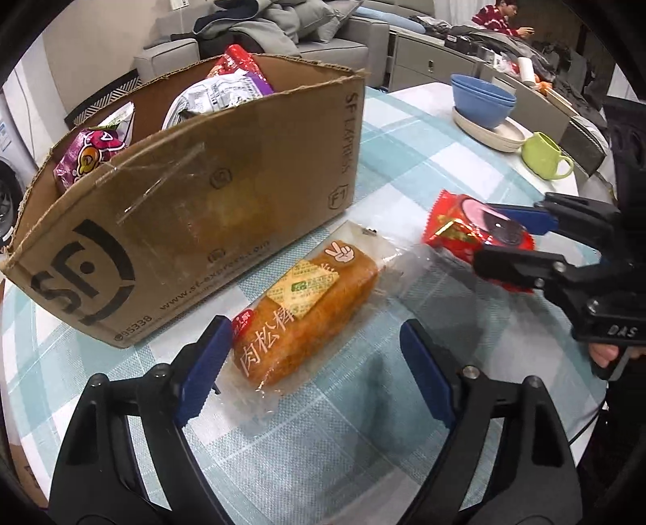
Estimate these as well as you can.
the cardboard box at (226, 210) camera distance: 106 millimetres.
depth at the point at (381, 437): 106 millimetres.
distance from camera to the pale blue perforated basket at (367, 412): Not in the image.
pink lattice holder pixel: Pink lattice holder not visible.
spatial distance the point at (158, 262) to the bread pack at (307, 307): 73 millimetres.
